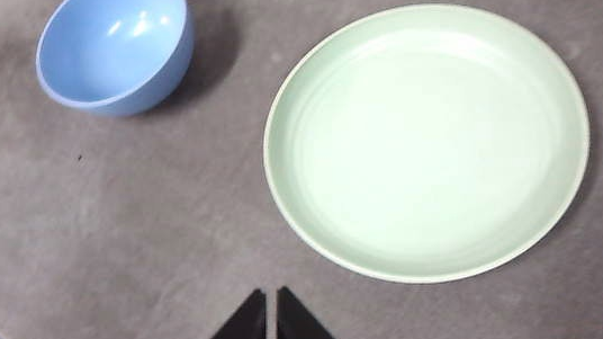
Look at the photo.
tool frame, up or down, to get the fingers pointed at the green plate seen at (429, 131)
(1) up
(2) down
(2)
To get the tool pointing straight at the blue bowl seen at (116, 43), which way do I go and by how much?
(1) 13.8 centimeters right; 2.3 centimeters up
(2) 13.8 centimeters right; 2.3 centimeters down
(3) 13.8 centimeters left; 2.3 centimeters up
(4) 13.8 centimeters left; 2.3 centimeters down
(3)
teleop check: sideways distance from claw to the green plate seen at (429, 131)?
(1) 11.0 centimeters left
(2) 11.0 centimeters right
(2)
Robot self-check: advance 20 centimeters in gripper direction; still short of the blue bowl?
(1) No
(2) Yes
(2)
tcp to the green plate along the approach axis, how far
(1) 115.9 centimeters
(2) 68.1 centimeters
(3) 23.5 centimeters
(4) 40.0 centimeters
(3)
